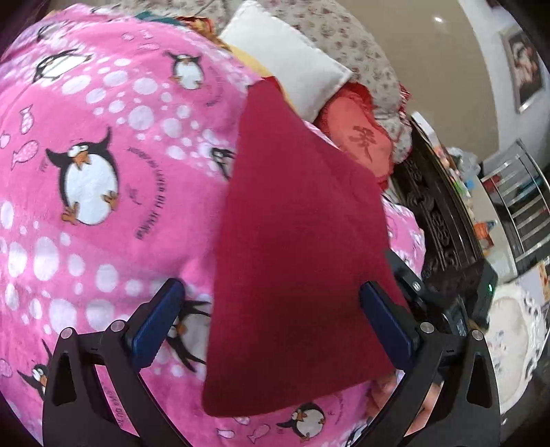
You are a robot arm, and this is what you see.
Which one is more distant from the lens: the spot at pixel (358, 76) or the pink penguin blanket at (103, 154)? The spot at pixel (358, 76)
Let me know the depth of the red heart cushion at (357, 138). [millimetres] 627 millimetres
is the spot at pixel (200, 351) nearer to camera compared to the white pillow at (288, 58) Yes
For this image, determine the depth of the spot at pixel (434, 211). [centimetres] 83 centimetres
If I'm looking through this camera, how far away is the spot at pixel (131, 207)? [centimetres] 9 centimetres
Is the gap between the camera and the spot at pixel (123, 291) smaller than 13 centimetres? Yes
